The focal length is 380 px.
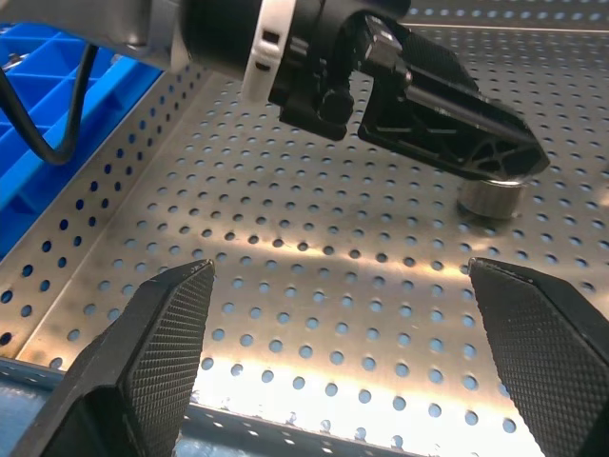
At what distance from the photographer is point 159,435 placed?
0.224 feet

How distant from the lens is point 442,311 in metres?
0.20

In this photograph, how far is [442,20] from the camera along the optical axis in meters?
0.40

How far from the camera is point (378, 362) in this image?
18.3 centimetres

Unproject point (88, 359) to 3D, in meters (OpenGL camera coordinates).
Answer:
(-0.036, -0.022, -0.064)

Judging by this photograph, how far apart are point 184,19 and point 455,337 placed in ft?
0.60

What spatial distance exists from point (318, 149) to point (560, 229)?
170 mm

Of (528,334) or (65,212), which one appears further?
(65,212)

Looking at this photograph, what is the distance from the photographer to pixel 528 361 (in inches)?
2.99

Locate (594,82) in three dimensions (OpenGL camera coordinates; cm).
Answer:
(26.3, 13.1, -33.1)

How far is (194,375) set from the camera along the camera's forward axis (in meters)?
0.09

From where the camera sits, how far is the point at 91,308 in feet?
0.70

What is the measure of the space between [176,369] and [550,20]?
47.6 cm

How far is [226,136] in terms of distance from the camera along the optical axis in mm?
308

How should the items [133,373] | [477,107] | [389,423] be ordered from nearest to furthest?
1. [133,373]
2. [477,107]
3. [389,423]

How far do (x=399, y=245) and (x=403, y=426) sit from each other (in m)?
0.10

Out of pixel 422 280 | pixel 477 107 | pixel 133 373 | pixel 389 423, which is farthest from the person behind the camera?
pixel 422 280

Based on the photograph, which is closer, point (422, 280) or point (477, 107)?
point (477, 107)

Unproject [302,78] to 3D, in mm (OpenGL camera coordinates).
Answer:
(1, 53, -132)

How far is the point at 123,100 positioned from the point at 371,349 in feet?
0.81

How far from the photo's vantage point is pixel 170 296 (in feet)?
0.25

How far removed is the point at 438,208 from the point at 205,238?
151 millimetres

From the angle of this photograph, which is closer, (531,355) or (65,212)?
(531,355)
